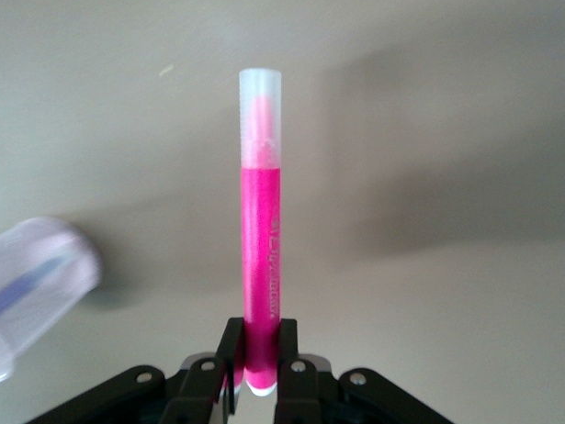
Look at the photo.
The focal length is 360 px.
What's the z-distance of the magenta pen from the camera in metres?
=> 0.135 m
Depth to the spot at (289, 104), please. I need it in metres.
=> 0.214 m
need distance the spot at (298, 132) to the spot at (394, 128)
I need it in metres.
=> 0.058 m
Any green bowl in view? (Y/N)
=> N
